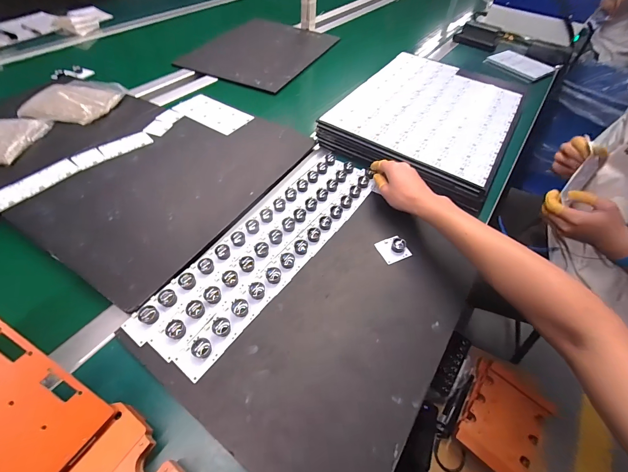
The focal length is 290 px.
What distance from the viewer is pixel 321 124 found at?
0.621 m

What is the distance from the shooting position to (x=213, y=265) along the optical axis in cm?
44.3

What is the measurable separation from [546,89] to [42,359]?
1.260 meters

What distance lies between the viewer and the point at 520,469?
2.332 ft

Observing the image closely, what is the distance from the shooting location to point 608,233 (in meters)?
0.508

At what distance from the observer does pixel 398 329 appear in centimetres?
40.2

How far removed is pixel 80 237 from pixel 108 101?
0.418 metres

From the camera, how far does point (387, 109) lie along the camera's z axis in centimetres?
66.0

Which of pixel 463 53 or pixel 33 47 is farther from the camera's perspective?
pixel 463 53

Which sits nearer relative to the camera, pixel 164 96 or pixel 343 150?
pixel 343 150

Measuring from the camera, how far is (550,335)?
316mm

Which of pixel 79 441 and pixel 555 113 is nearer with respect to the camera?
pixel 79 441

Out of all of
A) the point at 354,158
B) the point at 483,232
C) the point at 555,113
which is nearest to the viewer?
the point at 483,232

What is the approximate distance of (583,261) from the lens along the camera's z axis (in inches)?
24.10

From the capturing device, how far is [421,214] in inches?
17.96

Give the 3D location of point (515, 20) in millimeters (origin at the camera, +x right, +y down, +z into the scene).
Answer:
(789, -845, 1130)

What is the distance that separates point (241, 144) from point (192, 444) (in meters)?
0.524

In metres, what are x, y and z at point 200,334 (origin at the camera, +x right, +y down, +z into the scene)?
(-0.151, 0.131, 0.382)

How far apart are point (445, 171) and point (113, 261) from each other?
575mm

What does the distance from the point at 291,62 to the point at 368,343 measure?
0.855 m

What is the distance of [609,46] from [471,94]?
4.488ft

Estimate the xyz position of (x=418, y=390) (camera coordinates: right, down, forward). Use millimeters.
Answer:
(130, 192, 360)

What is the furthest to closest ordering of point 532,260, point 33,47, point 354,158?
point 33,47, point 354,158, point 532,260
